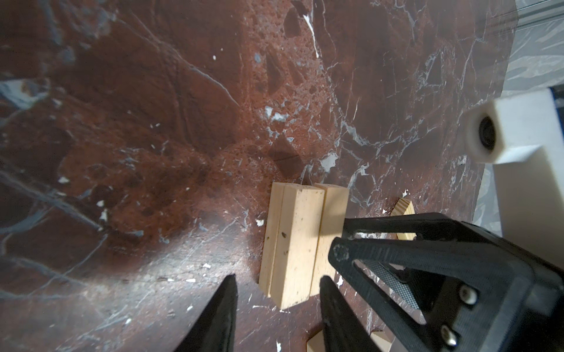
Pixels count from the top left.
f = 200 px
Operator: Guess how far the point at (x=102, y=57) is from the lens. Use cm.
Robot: 8.6 centimetres
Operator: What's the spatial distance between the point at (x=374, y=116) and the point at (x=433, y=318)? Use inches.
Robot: 6.3 inches
